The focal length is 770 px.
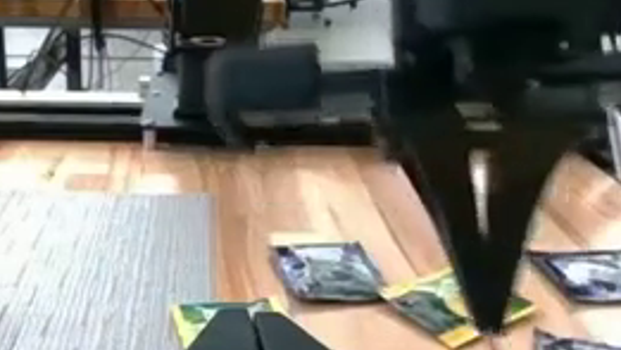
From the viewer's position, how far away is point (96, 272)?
485mm

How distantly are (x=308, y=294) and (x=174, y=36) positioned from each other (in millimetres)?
335

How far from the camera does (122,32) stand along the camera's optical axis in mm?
1629

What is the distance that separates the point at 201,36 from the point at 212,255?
0.256 metres

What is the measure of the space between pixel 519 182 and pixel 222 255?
0.290 m

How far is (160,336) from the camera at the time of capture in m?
0.422

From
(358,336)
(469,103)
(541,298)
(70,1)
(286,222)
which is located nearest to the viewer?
(469,103)

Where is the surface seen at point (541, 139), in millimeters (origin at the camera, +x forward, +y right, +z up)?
(268, 74, 11)

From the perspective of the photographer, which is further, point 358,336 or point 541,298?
point 541,298

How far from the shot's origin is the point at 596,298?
19.95 inches

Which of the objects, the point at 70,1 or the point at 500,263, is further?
the point at 70,1

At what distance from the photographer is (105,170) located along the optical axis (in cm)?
66.4

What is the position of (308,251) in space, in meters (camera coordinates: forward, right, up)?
(0.539, -0.004, -0.053)

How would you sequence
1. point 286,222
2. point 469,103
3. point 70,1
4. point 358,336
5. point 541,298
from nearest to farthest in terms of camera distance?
point 469,103 < point 358,336 < point 541,298 < point 286,222 < point 70,1

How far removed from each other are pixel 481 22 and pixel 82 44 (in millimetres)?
1653

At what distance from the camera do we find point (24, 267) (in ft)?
1.575

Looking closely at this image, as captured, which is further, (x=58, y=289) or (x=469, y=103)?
(x=58, y=289)

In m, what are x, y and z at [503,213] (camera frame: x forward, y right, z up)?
(0.273, 0.064, -0.013)

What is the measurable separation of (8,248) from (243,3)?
0.310 metres

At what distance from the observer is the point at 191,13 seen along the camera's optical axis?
2.242 feet

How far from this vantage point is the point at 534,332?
46.4 centimetres

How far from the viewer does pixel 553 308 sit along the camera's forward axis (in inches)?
19.54

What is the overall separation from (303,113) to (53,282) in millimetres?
266
